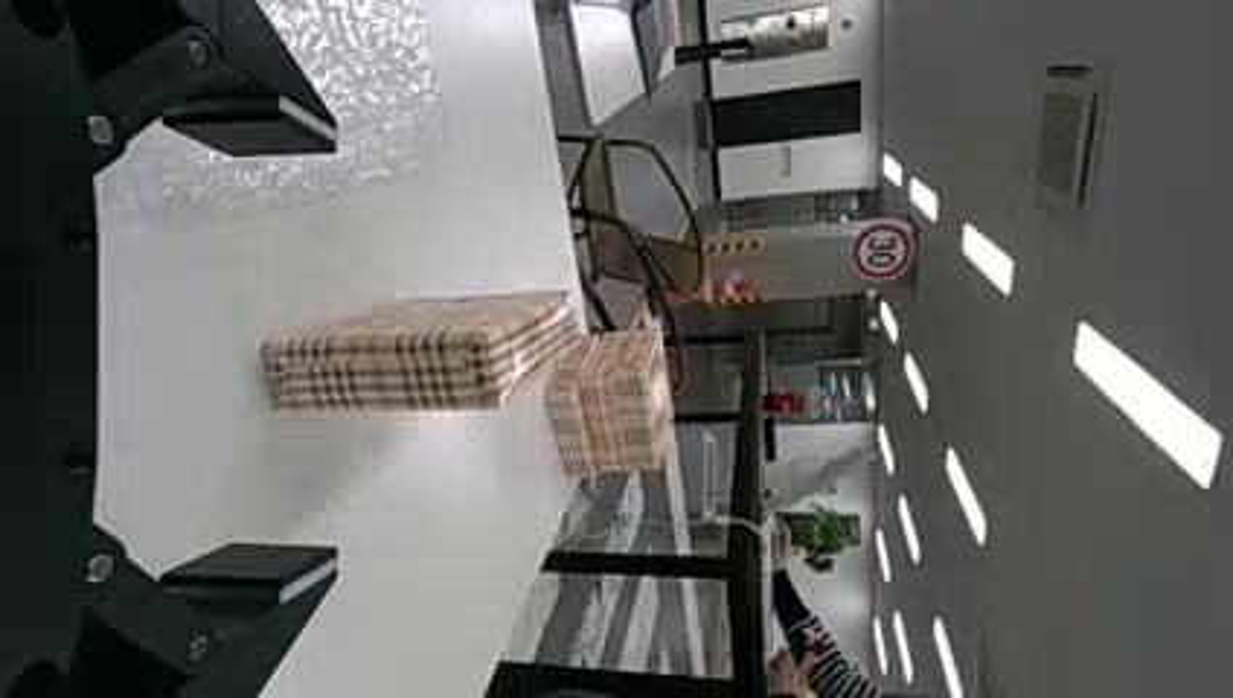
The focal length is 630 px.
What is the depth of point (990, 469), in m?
5.040
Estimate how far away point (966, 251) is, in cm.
538.8
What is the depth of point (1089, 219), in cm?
340.3
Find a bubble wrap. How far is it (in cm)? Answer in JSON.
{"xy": [356, 39], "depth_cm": 30.4}
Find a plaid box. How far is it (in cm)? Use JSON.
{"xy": [609, 394], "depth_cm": 57.1}
